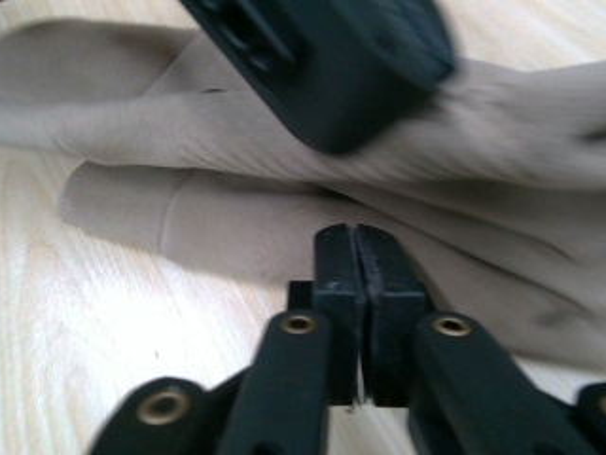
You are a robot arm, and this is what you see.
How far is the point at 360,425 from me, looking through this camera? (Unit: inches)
3.7 in
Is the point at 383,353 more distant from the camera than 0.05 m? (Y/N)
Y
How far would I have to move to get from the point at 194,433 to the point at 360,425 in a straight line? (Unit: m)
0.053 m
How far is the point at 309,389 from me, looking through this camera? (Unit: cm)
5.5 cm
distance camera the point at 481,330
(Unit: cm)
6.6 cm
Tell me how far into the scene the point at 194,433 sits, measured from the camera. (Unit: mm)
53 mm
